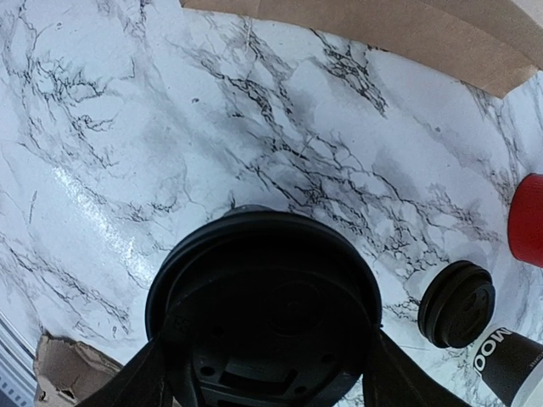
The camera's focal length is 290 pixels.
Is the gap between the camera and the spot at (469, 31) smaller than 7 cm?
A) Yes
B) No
B) No
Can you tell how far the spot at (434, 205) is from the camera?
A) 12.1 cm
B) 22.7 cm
B) 22.7 cm
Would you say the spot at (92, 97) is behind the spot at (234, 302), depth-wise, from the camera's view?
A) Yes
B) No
A) Yes
